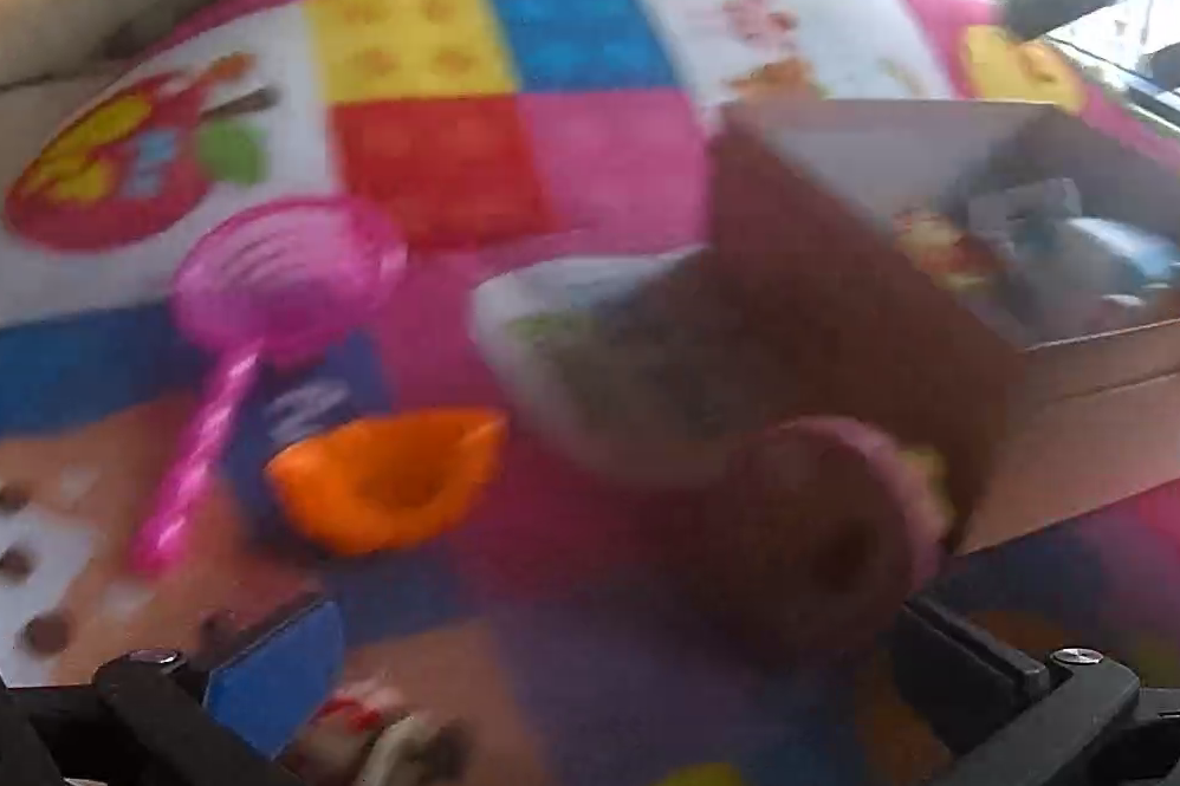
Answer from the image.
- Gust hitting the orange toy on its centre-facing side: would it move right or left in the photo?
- left
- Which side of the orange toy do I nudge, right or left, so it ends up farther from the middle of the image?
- right
